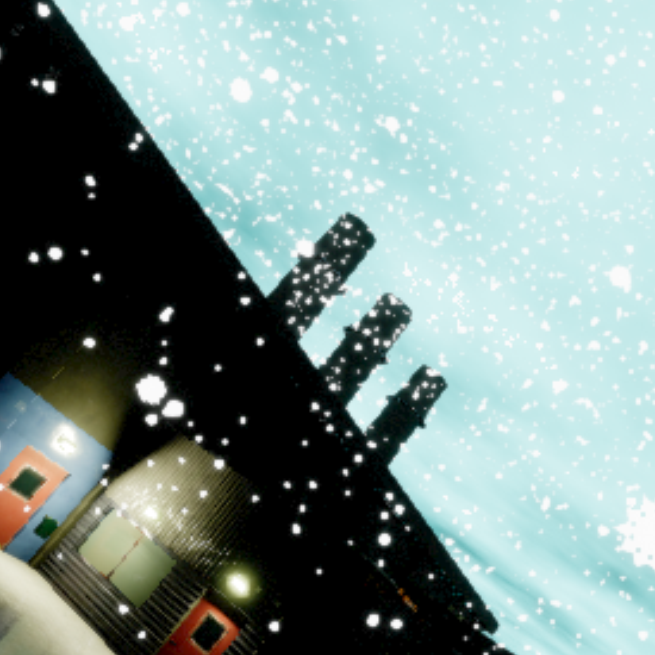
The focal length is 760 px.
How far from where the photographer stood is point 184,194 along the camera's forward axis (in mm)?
18792

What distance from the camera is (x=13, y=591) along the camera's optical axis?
51.6 ft

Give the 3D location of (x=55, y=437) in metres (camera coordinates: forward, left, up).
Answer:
(18.95, 6.54, -2.85)

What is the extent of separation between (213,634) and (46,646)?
3689mm

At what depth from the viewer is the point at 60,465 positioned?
63.1ft

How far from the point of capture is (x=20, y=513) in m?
18.9

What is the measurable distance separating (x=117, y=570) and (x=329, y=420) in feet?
28.3

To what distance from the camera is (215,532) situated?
1765cm

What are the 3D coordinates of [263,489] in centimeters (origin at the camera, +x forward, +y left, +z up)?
(1764, 149, -390)

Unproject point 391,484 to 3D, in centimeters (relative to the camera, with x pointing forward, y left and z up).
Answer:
(2804, -244, -606)

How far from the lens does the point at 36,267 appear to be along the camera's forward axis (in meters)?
18.0

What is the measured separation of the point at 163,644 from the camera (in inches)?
642

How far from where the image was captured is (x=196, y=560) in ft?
56.9

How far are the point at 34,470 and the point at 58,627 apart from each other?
4593mm

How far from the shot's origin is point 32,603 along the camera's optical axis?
52.0ft
